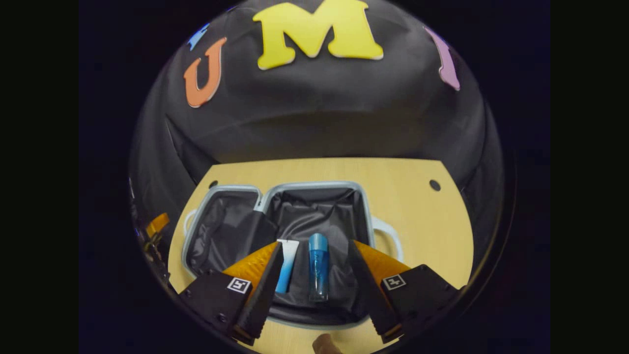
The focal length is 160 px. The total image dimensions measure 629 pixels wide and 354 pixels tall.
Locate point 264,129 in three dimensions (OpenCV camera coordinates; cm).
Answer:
(-16.8, -24.9, 51.0)

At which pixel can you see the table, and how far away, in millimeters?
[408,196], 409 millimeters

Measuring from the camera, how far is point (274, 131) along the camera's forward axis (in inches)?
20.48

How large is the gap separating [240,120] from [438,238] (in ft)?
2.347

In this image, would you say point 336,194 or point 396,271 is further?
point 336,194

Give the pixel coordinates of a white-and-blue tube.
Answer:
(287, 268)

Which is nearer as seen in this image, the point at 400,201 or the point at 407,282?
the point at 407,282

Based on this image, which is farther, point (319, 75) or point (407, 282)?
point (319, 75)

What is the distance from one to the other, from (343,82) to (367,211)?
1.379ft

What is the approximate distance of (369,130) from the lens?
496 mm

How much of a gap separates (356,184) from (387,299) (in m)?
0.310

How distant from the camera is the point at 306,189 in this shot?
36.8 centimetres

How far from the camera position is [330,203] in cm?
38.6

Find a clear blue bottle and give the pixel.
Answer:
(317, 268)

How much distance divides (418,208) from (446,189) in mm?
170

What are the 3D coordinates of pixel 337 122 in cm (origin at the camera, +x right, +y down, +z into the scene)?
(8.2, -25.9, 48.6)

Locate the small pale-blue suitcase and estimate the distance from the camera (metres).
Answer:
(314, 186), 0.363 metres

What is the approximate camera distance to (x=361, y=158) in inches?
22.07

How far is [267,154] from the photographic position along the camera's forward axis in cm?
60.2

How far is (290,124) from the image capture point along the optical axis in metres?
0.502

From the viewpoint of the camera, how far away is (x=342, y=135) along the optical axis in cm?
52.4
